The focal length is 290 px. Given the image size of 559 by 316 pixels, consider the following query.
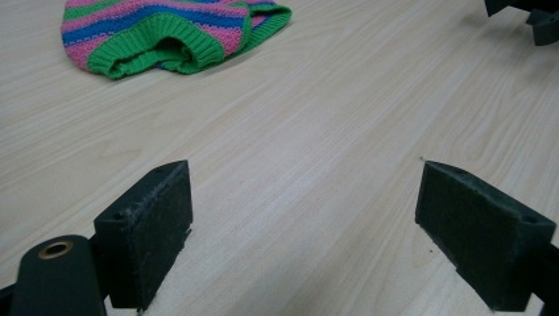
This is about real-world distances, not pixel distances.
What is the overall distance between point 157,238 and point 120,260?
0.034ft

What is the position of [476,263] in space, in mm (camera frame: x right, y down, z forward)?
(49, 26, 71)

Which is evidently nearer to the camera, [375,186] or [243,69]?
[375,186]

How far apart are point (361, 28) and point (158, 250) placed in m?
0.304

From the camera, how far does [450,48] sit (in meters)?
0.285

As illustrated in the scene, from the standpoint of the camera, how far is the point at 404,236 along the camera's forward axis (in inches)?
6.15

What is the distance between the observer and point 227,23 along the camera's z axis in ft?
0.802

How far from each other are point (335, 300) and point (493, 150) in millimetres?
159

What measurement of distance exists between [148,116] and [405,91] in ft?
0.666

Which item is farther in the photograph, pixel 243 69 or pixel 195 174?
pixel 243 69

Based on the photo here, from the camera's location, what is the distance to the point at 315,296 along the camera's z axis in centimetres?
13.5

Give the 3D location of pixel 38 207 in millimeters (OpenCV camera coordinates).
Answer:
(-133, 27, 156)

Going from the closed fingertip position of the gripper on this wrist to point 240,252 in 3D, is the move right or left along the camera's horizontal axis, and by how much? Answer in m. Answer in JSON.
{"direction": "left", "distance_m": 0.030}

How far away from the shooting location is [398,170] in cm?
18.5

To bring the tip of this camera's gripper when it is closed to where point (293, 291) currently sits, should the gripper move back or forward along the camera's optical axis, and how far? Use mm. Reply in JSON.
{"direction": "forward", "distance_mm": 22}

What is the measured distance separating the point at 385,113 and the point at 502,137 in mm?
86

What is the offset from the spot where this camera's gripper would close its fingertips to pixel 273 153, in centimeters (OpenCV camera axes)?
(-1.4, -1.1, 7.6)

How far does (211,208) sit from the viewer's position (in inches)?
6.36

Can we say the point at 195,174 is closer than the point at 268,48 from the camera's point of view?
Yes

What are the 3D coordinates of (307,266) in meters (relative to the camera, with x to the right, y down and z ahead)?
(0.014, 0.055, 0.144)

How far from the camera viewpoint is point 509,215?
6.2 cm

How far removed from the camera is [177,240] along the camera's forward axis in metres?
0.084

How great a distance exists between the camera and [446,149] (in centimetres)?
19.9

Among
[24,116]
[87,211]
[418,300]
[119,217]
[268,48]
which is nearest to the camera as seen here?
[119,217]

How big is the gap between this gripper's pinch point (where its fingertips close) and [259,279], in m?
0.061

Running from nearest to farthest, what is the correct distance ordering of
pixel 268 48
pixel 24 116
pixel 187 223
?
1. pixel 187 223
2. pixel 24 116
3. pixel 268 48

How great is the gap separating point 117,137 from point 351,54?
21.0 centimetres
